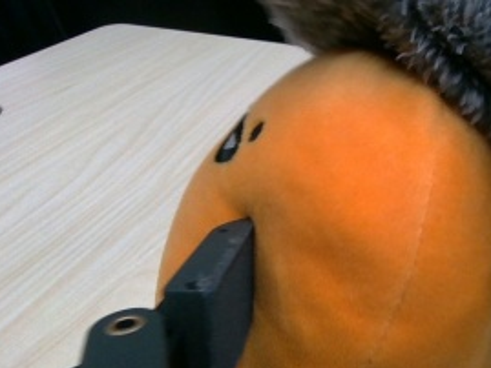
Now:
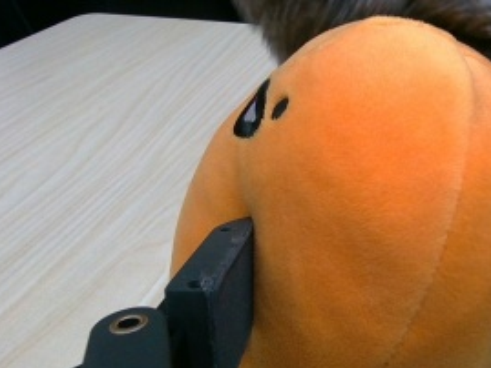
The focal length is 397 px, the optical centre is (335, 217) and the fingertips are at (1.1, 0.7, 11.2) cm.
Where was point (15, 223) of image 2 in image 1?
[20, 237]
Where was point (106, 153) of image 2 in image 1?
[118, 169]
